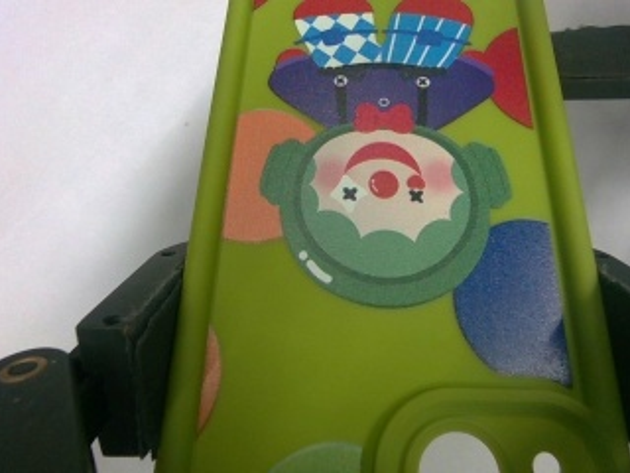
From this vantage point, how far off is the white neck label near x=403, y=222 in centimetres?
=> Not in view
